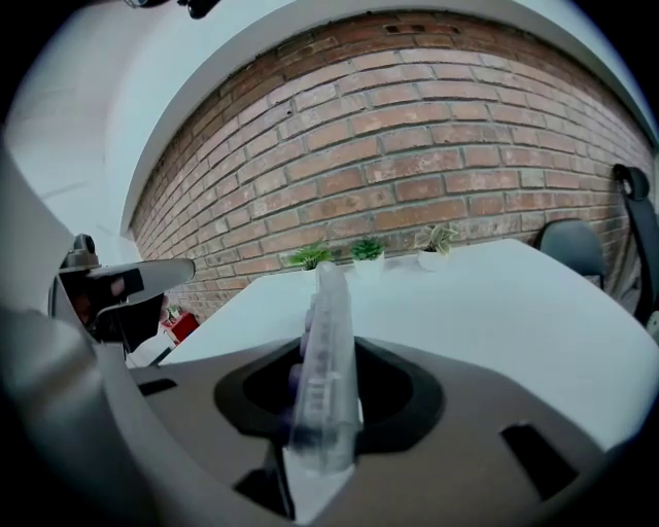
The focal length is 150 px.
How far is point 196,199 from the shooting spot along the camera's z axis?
47.6cm

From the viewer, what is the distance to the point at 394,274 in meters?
0.304

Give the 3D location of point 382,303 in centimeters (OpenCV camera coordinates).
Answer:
(8.6, 6.6, 23.8)

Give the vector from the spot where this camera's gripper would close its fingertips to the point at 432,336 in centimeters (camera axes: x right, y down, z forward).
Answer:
(13.0, 3.6, 4.8)

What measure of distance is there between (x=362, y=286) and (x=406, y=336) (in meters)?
0.138

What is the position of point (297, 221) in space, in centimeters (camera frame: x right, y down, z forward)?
(-8.7, -10.9, 40.8)

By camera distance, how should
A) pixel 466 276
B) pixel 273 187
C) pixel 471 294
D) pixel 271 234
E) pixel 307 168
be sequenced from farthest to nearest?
pixel 271 234 → pixel 273 187 → pixel 307 168 → pixel 466 276 → pixel 471 294

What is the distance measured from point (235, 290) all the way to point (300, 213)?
45.9 centimetres

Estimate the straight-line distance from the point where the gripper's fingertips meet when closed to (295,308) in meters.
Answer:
0.198

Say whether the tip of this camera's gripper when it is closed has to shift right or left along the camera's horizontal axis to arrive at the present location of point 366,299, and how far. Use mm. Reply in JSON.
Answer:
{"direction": "right", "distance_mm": 70}

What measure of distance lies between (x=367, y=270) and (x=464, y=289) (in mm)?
174

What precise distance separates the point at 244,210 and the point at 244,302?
278 millimetres

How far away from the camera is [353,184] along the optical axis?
336 mm

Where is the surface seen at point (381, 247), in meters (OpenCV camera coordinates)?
(0.099, -0.027, 0.285)

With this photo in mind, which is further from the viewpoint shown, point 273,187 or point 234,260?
point 234,260

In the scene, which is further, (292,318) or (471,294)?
(292,318)

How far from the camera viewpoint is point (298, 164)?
347 mm

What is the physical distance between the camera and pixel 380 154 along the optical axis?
0.967ft

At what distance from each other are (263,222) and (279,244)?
3.26 inches

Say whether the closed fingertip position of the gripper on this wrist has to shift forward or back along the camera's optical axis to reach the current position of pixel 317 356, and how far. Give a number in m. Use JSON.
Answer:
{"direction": "back", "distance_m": 0.026}

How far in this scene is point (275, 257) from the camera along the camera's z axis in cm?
47.4

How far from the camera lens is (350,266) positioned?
0.397 metres

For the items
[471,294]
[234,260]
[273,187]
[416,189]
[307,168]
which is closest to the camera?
[471,294]

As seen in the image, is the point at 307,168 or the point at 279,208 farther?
the point at 279,208

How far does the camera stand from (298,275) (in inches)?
17.26

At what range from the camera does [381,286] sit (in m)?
0.280

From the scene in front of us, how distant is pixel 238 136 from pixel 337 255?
0.466m
